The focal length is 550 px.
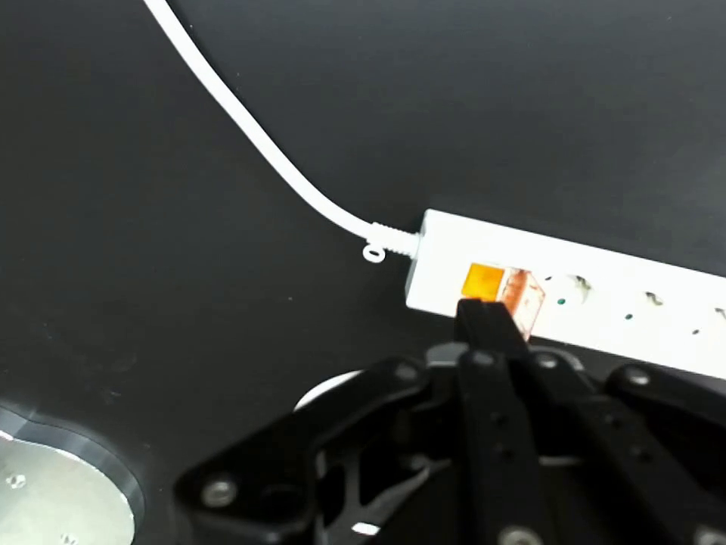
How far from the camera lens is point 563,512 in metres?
0.08

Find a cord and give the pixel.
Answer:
(258, 141)

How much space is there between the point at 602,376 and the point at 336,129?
240mm

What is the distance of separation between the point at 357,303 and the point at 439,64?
6.06 inches

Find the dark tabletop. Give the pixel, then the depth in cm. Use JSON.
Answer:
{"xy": [110, 196], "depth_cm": 34.6}

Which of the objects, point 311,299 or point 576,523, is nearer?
point 576,523

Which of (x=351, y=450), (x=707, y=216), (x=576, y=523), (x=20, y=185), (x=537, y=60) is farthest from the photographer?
(x=20, y=185)

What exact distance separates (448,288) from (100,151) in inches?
8.63

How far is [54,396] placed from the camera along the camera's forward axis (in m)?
0.42

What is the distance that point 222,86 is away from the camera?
306mm

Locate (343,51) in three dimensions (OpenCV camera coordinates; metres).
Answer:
(-0.010, -0.118, 0.297)

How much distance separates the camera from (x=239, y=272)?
1.183 ft

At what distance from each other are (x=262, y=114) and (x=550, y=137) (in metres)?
0.16

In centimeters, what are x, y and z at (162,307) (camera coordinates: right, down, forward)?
(-13.4, 2.4, 37.8)

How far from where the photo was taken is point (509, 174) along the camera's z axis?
1.039 ft

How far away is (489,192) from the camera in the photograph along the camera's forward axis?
0.32m

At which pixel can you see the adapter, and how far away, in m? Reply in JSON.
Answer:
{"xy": [654, 318], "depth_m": 0.319}

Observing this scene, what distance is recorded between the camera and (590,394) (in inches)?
4.23

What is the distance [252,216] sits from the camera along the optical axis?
343mm

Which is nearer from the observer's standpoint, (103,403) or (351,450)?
(351,450)
